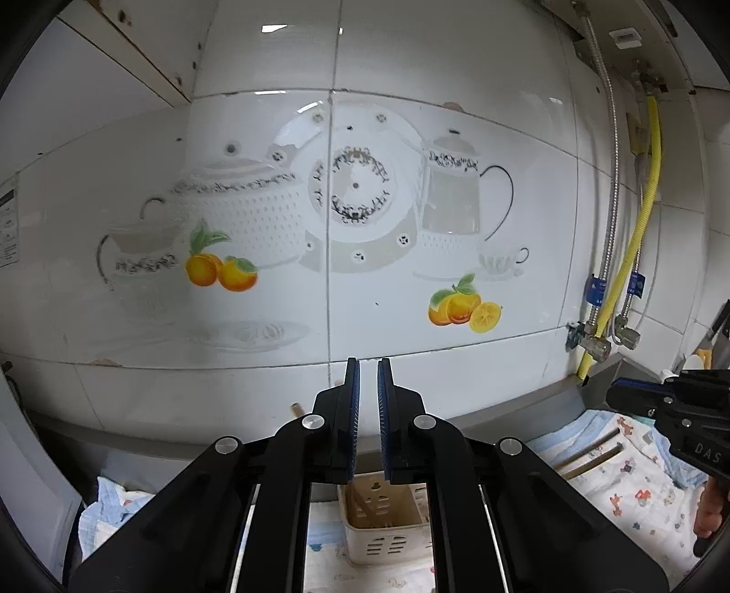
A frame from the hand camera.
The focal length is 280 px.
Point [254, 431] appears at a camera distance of 26.8cm.
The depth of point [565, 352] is 37.5cm.
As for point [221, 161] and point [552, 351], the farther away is point [552, 351].
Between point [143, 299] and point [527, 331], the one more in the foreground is point [143, 299].
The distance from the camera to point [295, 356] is 25.3cm.
